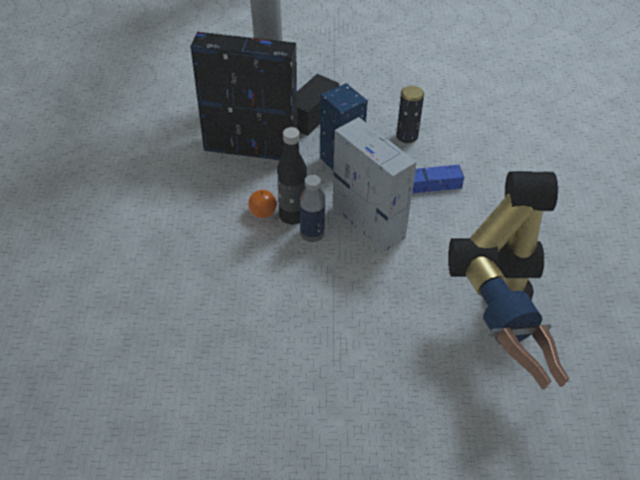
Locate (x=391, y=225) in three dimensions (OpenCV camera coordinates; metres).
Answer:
(0.143, -0.029, 1.589)

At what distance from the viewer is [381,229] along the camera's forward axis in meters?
1.602

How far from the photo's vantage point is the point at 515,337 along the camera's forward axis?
1277 millimetres

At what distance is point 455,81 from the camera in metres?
2.014

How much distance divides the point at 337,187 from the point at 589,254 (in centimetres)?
53.8

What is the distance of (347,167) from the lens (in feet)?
5.213

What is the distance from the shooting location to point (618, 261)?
1.631 meters

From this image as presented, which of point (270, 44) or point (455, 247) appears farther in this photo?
point (270, 44)

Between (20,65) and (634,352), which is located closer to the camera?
(634,352)

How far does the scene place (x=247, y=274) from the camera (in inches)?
62.83

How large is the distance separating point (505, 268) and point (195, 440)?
0.627 metres

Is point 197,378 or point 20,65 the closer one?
point 197,378

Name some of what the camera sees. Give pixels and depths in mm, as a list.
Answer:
- bottle (312, 210): 1581 mm

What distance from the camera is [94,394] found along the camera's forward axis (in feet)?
4.635

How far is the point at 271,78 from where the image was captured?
5.386 ft

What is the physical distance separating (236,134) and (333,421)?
2.321 ft

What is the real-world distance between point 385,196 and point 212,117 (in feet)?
1.518

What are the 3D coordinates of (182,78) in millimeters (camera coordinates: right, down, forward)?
(-347, -407, 2007)
